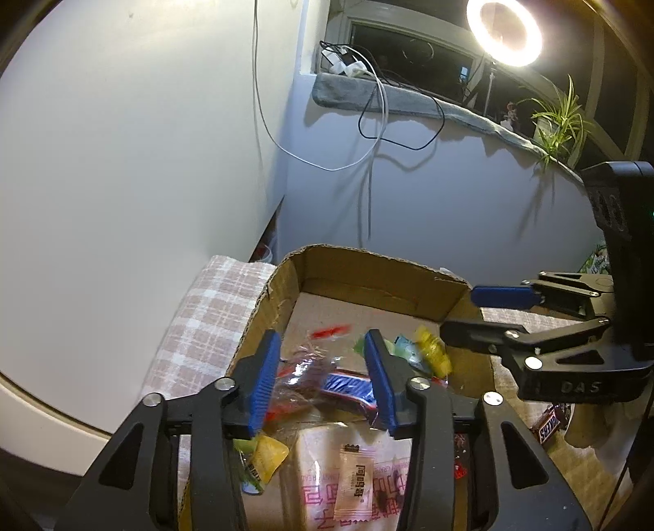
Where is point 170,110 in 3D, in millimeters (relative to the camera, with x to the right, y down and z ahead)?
(-122, -129, 144)

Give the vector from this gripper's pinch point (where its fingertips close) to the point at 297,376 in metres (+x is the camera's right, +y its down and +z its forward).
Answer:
(-0.016, 0.033, 0.021)

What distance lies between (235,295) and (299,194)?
1.509 ft

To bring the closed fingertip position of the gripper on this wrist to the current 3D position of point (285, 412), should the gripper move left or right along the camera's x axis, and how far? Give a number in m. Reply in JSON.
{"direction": "left", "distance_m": 0.023}

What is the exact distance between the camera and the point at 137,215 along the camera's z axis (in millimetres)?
147

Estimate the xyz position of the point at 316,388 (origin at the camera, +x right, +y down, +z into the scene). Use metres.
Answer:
(-0.004, 0.077, 0.153)

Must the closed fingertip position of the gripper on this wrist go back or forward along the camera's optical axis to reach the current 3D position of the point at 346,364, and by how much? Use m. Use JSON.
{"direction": "forward", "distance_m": 0.062}

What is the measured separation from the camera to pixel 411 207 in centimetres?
61.0

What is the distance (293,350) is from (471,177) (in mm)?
592

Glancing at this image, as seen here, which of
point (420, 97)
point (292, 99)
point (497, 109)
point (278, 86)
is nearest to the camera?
point (278, 86)

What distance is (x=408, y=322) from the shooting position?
23.8cm

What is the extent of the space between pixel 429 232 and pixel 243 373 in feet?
2.19

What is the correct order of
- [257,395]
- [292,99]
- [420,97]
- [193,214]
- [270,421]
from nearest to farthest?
[257,395] < [270,421] < [193,214] < [420,97] < [292,99]

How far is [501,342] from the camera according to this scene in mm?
101

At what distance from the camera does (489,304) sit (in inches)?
6.15

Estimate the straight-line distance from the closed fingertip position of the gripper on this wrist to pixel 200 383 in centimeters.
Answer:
12.1

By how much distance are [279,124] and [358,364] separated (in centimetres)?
45.5

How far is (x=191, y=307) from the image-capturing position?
0.22 meters

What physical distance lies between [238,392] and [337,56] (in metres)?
0.71

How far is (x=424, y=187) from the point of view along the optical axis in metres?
0.57

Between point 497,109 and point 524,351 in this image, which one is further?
point 497,109

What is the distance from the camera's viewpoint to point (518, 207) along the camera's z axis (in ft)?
1.76

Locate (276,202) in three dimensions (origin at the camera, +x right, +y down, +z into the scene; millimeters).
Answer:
(-108, -159, 563)

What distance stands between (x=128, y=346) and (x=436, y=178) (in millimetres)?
653

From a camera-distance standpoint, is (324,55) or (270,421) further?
(324,55)

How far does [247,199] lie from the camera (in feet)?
1.25
